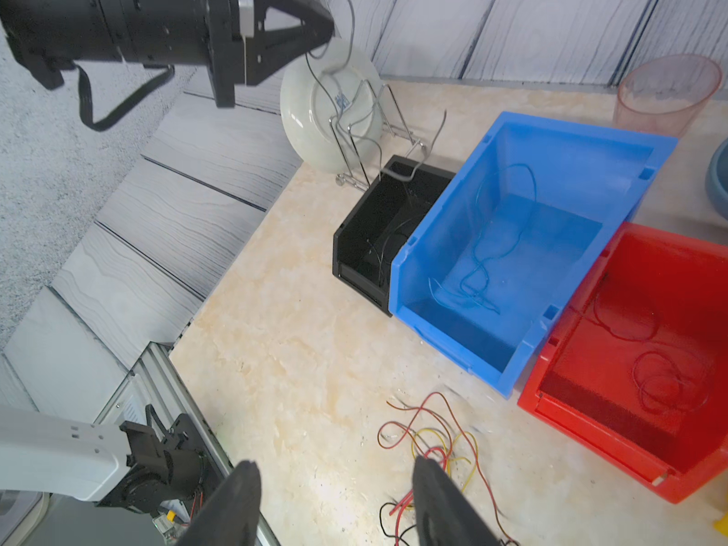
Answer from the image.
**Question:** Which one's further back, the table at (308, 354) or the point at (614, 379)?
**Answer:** The table at (308, 354).

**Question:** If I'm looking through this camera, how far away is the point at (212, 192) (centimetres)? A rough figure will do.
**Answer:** 59 centimetres.

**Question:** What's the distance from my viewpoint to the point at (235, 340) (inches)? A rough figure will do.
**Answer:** 21 inches.

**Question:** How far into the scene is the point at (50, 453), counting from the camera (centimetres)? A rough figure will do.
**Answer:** 26 centimetres.

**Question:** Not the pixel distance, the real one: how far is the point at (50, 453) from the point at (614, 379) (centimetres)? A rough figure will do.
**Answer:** 55 centimetres.

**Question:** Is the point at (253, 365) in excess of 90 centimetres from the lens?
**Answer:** No.

